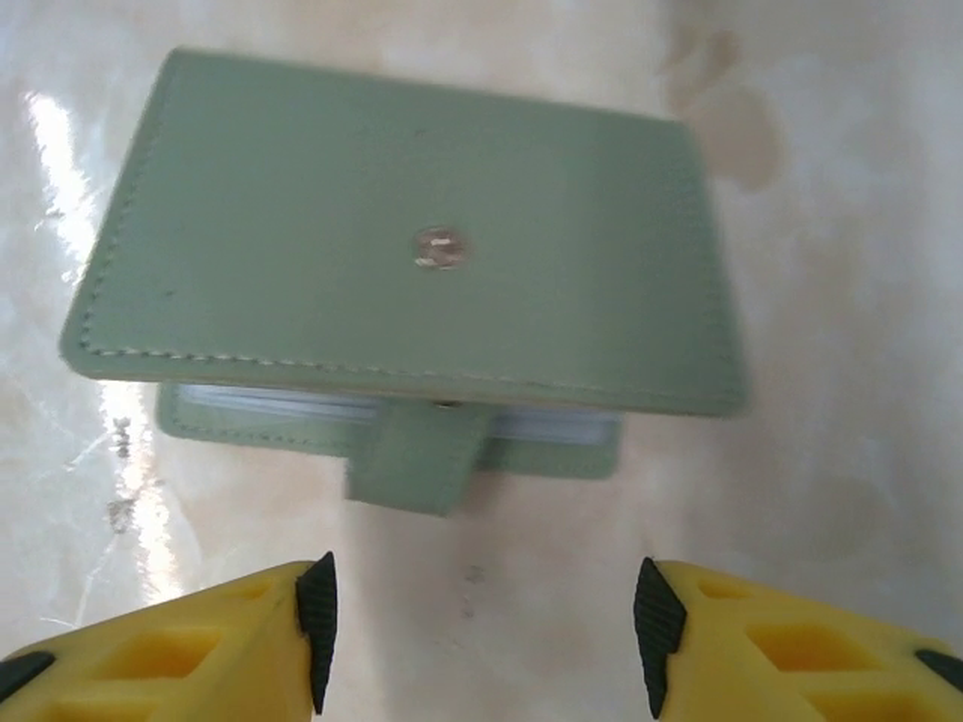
If I wanted my jaws lined up with the card holder at (407, 250), how far would I slide sideways in centimeters? Digits only. Count right as positive.
-1.3

How much more forward travel do the fingers need to be level with the card holder at (407, 250) in centimeters? Digits only.
2.6

Along the gripper frame's vertical axis, how far is the card holder at (407, 250) from where the gripper points in centimeters? Digits only. Positive means down.
-4.8

